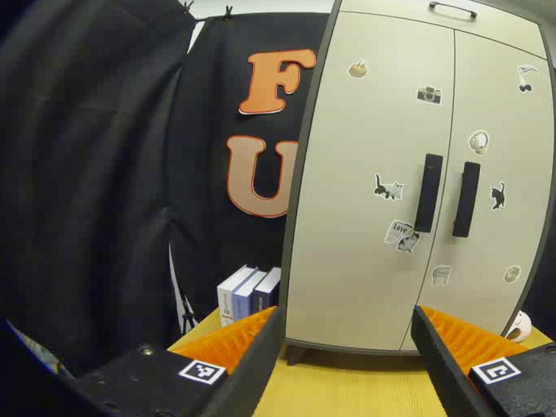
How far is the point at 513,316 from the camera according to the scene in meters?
0.36

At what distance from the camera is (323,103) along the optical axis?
42.4 centimetres

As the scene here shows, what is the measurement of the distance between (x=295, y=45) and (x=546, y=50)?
88.2 centimetres

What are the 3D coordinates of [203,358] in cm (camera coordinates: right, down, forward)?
(-3.9, 7.6, 9.7)

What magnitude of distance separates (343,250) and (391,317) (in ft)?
0.63

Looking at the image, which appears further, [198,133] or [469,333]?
[198,133]

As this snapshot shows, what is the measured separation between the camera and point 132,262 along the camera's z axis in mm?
879

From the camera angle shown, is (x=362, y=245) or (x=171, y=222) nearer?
(x=362, y=245)

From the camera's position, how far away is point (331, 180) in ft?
1.45

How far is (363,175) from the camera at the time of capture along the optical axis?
42.4 cm

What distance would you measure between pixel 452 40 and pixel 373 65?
0.640 feet

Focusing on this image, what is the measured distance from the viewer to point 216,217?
1032 mm

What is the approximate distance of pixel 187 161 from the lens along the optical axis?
0.99m

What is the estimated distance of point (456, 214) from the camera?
36.7cm

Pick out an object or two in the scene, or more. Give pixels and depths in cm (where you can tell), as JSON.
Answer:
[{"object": "books", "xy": [246, 290], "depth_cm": 56.5}, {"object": "wooden table", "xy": [352, 408]}, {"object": "shoe cabinet", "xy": [420, 170], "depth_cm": 39.3}, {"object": "tilted sticker", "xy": [401, 232], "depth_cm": 41.9}]

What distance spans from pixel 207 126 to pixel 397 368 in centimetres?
113.0

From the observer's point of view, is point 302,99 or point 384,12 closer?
point 384,12

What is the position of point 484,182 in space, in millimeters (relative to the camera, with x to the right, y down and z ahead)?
(363, -46, 356)
